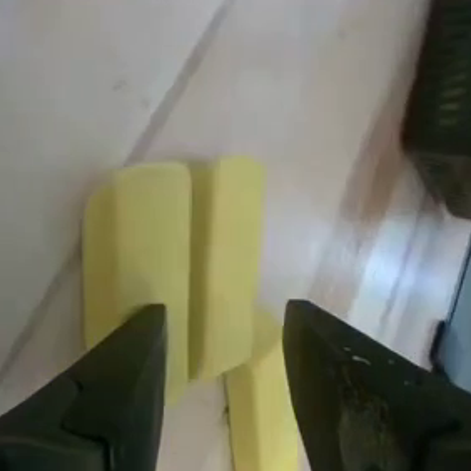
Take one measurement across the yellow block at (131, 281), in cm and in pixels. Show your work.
True size ≈ 2.3 cm
Edge pixels: (83, 281), (187, 283)
Size in pixels = √((187 − 83)² + (283 − 281)²) = 104 px
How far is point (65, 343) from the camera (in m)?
0.108
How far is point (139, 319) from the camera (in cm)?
9.5
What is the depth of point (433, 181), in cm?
26.1
